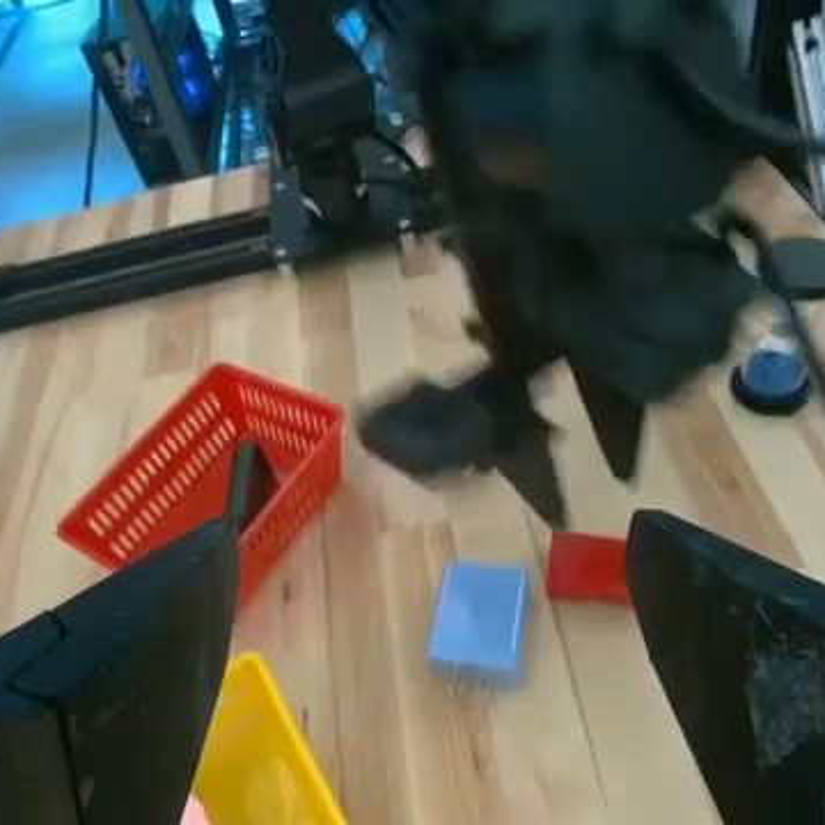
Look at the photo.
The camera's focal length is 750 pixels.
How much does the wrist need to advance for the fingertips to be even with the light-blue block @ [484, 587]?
23.5 cm
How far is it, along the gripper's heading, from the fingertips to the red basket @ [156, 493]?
33.6 cm
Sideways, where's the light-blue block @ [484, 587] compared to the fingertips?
4.6 cm to the right
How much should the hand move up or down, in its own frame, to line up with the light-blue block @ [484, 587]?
15.7 cm down
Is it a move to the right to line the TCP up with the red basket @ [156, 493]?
no
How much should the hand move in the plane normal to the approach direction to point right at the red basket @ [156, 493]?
15.1 cm to the left / 15.2 cm down
